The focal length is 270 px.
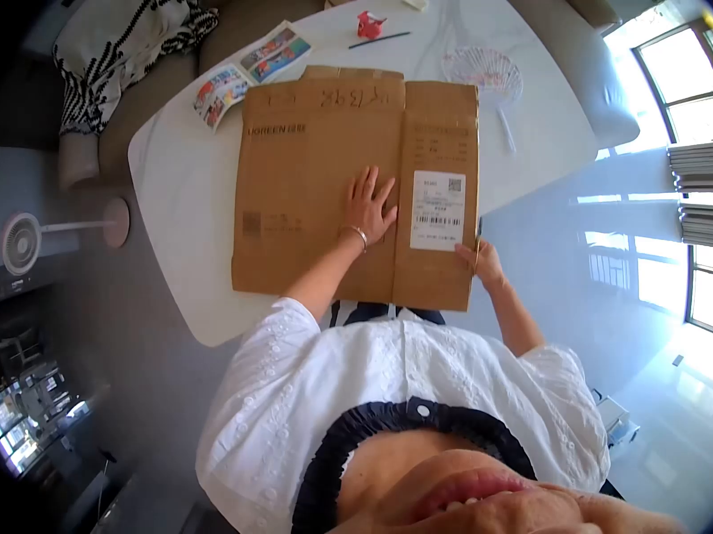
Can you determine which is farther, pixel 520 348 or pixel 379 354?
pixel 520 348

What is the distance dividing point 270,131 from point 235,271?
1.062 feet

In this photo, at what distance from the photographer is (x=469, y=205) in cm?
48.4

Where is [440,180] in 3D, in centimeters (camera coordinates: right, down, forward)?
(15.9, -16.7, 49.0)

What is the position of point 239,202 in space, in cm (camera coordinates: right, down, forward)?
(-26.4, -14.3, 56.1)

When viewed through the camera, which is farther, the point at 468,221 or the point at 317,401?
the point at 468,221

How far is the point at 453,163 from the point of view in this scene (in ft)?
1.579

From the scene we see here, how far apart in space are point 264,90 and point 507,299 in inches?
26.37

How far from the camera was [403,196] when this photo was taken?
1.690ft

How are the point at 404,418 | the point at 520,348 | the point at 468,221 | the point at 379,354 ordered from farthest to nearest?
the point at 468,221, the point at 520,348, the point at 379,354, the point at 404,418

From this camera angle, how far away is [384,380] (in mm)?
220

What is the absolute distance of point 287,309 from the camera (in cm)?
31.7

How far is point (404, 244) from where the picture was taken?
527 mm

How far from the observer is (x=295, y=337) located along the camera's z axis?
27.9 cm

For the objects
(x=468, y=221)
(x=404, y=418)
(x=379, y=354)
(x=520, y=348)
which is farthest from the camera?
(x=468, y=221)

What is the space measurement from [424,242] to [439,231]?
0.037 metres

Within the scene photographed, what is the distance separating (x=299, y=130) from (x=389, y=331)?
17.72 inches

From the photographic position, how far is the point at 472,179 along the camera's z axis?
478 mm

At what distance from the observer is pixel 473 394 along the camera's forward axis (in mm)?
201

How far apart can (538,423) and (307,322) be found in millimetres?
265

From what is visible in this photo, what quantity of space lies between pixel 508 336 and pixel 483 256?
0.152 metres

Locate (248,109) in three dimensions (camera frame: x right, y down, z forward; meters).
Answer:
(-0.255, -0.363, 0.521)
